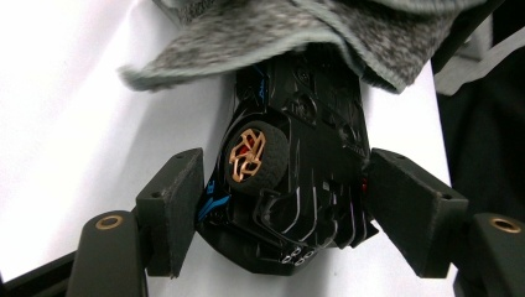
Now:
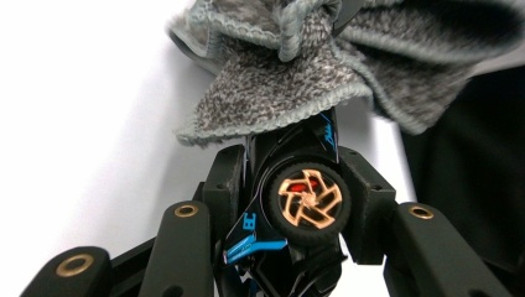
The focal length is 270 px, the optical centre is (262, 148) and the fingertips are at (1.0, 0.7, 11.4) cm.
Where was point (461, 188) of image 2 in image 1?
[497, 165]
